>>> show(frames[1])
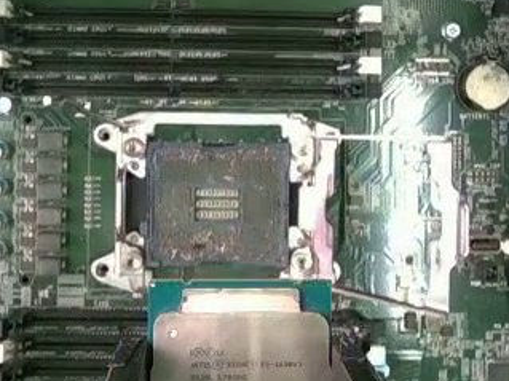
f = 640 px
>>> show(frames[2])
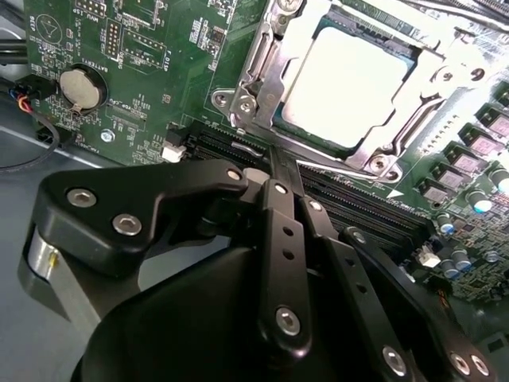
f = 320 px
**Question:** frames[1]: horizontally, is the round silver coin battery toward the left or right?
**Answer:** Right

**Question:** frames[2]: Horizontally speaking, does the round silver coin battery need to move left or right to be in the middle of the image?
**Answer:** Right

